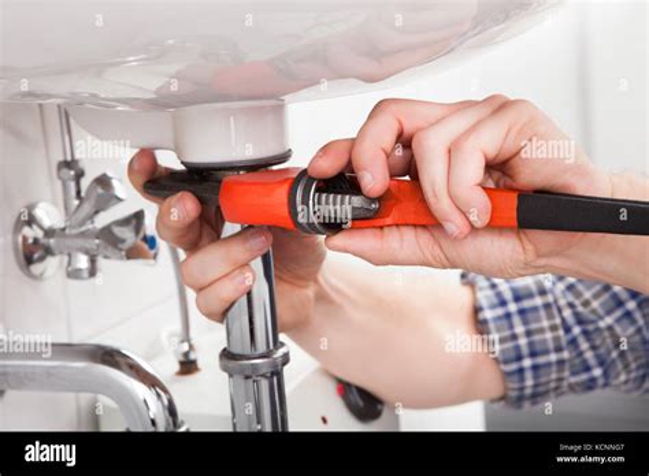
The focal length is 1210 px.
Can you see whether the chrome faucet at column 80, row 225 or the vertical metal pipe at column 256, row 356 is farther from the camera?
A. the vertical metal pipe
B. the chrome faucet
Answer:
B
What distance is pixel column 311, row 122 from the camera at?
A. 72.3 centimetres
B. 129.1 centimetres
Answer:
B
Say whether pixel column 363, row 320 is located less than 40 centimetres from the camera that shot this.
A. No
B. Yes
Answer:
A
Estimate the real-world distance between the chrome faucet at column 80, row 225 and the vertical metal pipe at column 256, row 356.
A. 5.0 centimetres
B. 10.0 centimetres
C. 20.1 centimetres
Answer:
C
